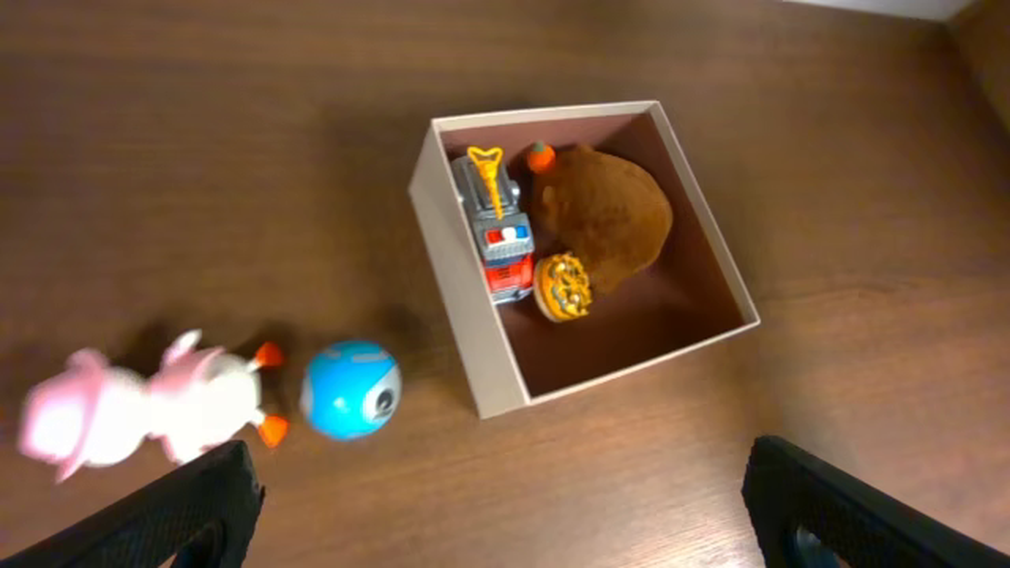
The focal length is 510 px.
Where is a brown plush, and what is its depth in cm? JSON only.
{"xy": [602, 205], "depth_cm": 37.8}
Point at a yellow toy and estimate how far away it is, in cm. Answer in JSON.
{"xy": [562, 292], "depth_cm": 38.0}
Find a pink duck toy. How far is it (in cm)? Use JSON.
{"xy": [97, 411], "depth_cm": 25.8}
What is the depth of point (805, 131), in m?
0.613
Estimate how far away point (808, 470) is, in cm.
7.8
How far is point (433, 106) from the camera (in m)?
0.449
